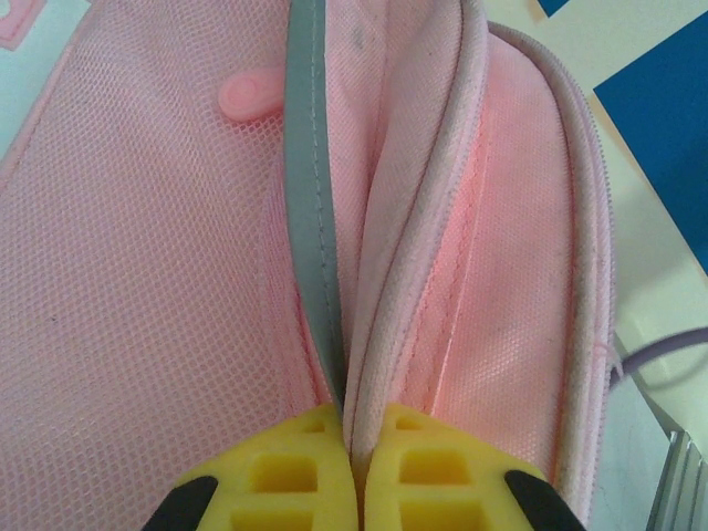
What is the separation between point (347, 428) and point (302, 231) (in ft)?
0.15

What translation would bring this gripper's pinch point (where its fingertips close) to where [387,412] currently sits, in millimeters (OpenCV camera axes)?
(5, -6, -9)

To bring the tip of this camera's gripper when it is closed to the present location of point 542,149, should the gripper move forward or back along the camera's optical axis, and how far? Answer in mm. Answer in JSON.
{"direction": "forward", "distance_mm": 23}

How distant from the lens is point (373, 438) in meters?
0.07

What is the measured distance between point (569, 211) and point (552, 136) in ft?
0.08

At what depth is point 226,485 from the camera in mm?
61

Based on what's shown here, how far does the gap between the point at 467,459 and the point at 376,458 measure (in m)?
0.01

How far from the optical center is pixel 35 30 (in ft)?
0.95

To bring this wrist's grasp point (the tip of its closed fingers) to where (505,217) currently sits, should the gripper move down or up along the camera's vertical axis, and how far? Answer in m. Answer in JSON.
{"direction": "up", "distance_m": 0.047}

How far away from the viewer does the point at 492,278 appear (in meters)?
0.11

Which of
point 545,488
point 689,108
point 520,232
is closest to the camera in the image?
point 545,488

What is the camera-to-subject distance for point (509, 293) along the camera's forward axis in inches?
4.12

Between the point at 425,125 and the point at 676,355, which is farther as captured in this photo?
the point at 676,355

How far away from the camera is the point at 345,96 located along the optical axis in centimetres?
12.6

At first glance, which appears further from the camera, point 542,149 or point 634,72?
point 634,72

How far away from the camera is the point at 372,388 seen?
0.257 feet

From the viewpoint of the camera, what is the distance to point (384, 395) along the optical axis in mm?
79

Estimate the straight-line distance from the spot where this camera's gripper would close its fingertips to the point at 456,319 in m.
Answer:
0.03

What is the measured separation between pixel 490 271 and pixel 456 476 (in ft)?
0.17

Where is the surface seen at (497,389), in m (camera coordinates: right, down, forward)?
(0.031, 0.028, 0.096)

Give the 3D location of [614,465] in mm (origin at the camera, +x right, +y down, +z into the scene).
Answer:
(300, 234, 498)

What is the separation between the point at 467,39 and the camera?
107mm

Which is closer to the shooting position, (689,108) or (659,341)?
(689,108)

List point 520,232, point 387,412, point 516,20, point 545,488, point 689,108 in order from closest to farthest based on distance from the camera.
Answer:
point 545,488
point 387,412
point 520,232
point 689,108
point 516,20

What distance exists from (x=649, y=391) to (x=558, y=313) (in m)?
0.70

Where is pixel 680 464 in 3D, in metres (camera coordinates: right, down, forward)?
(0.446, 0.275, 0.590)

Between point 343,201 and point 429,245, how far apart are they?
0.03 metres
